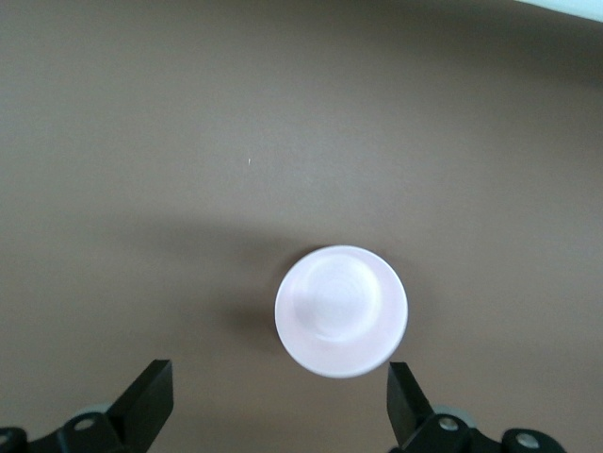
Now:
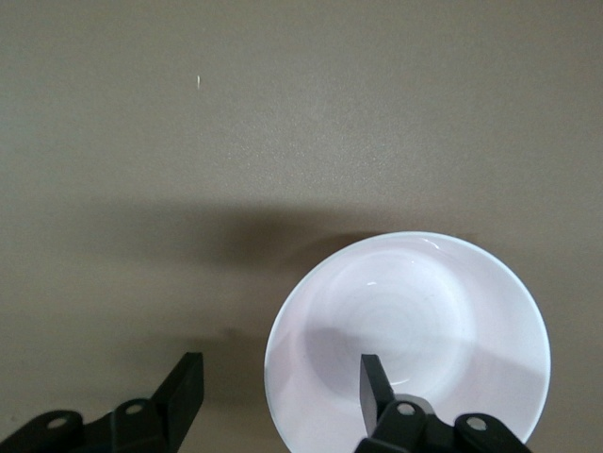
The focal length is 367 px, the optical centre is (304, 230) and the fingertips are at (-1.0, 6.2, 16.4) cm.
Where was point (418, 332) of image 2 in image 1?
[353, 299]
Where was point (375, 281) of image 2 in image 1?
[331, 271]
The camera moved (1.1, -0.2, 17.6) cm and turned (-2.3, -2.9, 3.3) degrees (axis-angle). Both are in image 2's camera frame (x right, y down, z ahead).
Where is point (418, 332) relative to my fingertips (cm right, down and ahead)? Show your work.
In image 1: (353, 299)
Lens distortion: small
With the camera's turn undone = (353, 299) rotated by (2.3, 2.9, -3.3) degrees = (375, 281)
Parallax in y = 281 - 332 = -51 px
Pixels from centre = 281 - 230 = 51 px
Depth = (focal length * move down - pixels from centre * move ahead) / parallax = (367 * (-0.2) - 51 * 17.6) / (-51) = (-73.4 - 897.6) / (-51) = -971 / (-51) = 19.0 cm
Right of the camera = (x - centre x) * depth / focal length = (418 - 304) * 19.0 / 367 = 5.9 cm
Down from the camera = (y - centre y) * depth / focal length = (332 - 230) * 19.0 / 367 = 5.3 cm
Offset = (right, down, depth) - fingertips = (5.9, 5.3, 19.0) - (-1.0, 6.2, 16.4) = (6.9, -0.9, 2.6) cm
Between the fingers? no
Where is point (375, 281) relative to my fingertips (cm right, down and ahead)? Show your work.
In image 1: (331, 271)
Lens distortion: small
With the camera's turn undone = (331, 271) rotated by (2.3, 2.9, -3.3) degrees = (352, 254)
Parallax in y = 254 - 281 = -27 px
Pixels from centre = 254 - 230 = 24 px
Depth = (focal length * move down - pixels from centre * move ahead) / parallax = (367 * (-0.2) - 24 * 17.6) / (-27) = (-73.4 - 422.4) / (-27) = -495.8 / (-27) = 18.4 cm
Right of the camera = (x - centre x) * depth / focal length = (375 - 304) * 18.4 / 367 = 3.6 cm
Down from the camera = (y - centre y) * depth / focal length = (281 - 230) * 18.4 / 367 = 2.6 cm
Offset = (right, down, depth) - fingertips = (3.6, 2.6, 18.4) - (-1.0, 6.2, 16.4) = (4.6, -3.6, 2.0) cm
Between the fingers? no
